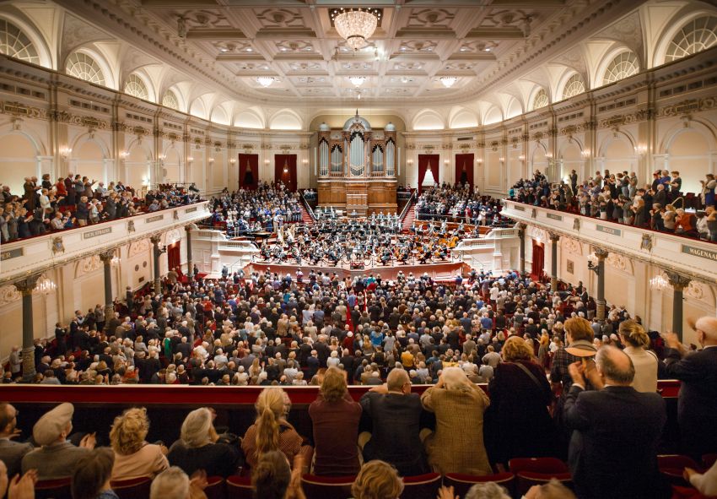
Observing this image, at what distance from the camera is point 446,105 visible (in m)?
32.3

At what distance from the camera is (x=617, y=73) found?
17.7m

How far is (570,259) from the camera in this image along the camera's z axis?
2078 centimetres

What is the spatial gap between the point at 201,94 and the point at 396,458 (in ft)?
85.6

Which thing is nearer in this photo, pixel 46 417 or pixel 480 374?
pixel 46 417

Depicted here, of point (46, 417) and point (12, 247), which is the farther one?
point (12, 247)

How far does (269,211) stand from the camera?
28.1 m

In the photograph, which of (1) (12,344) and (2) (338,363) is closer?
(2) (338,363)

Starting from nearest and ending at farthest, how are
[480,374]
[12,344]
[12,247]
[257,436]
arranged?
[257,436] < [480,374] < [12,247] < [12,344]

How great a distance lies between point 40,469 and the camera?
120 inches

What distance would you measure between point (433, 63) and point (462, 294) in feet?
42.1

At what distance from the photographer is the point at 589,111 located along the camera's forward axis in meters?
19.2

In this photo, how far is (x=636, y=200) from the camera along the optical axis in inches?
520

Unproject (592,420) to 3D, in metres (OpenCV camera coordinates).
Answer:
(1.39, 1.01, 2.84)

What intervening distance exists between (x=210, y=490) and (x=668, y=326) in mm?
15665

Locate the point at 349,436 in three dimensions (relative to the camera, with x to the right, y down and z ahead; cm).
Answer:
(-6, 134, 343)

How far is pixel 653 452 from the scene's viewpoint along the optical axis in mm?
2840

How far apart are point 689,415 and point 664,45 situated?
15238 millimetres

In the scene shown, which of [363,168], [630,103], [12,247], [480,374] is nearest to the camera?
[480,374]

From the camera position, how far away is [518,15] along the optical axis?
16.3 meters

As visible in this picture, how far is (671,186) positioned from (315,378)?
39.3 ft

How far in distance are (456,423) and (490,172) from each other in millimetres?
30324

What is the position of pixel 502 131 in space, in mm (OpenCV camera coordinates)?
(8863, -7277, 29406)
